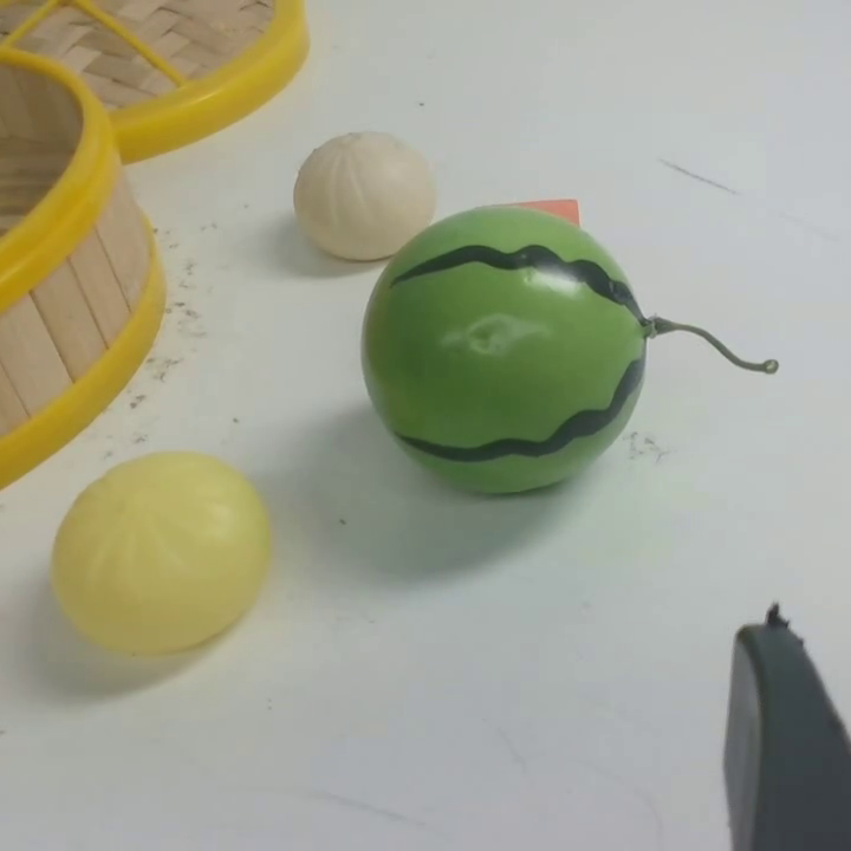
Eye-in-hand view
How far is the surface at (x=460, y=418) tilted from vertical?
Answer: about 9°
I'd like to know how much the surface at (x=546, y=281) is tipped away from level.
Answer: about 36°
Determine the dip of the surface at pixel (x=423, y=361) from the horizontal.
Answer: about 59°
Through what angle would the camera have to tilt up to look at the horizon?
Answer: about 42°
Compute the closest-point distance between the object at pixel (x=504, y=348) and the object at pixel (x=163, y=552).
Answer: about 1.4 in
